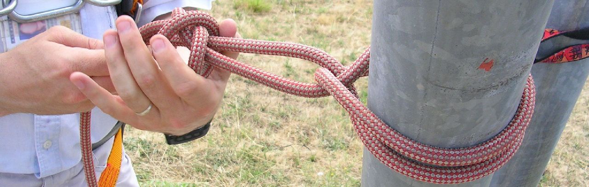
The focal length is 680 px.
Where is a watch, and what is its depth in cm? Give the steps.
Pixel: (188, 135)
Opposite edges: (166, 142), (210, 126)
Size in pixels = sqrt((210 - 166)^2 + (142 - 126)^2) = 47 px
Real size ≈ 3.8 cm
Depth = focal length * real size / size in pixels = 680 * 3.8 / 47 = 55.0 cm
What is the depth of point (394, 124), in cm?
33.2
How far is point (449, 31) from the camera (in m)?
0.283
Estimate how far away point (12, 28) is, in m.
0.446
